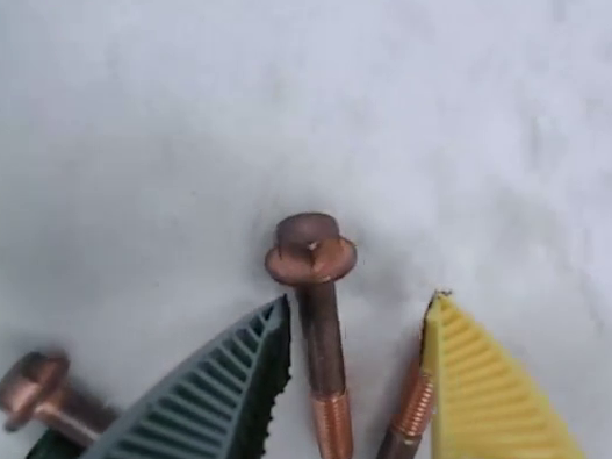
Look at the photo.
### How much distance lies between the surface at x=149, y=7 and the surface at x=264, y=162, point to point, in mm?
Straight line: 41mm.

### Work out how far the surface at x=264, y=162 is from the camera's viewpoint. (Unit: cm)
12.6cm.

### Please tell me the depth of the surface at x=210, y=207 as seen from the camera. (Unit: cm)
Somewhere near 13.1cm.

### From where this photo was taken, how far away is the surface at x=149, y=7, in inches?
Depth: 4.5in.

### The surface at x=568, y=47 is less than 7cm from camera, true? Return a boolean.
false

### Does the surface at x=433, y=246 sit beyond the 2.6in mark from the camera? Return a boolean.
true

